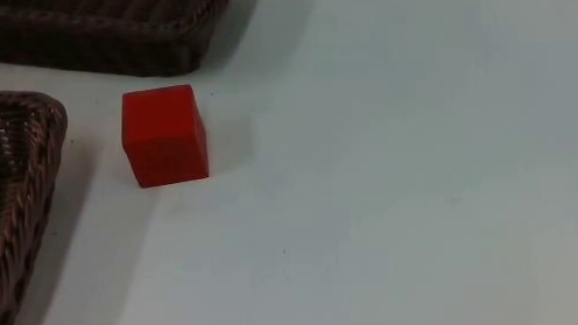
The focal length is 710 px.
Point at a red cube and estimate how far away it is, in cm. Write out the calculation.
Position in the image: (166, 134)
Edge pixels: (156, 89), (170, 182)
Apparent size = √((170 − 156)² + (182 − 89)²) = 94 px
Actual size ≈ 6.6 cm
Depth = focal length × actual size / apparent size = 710 × 6.6 / 94 = 49.9 cm
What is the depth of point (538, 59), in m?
0.58
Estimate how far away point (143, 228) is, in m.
0.48
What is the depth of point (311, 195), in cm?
49.6
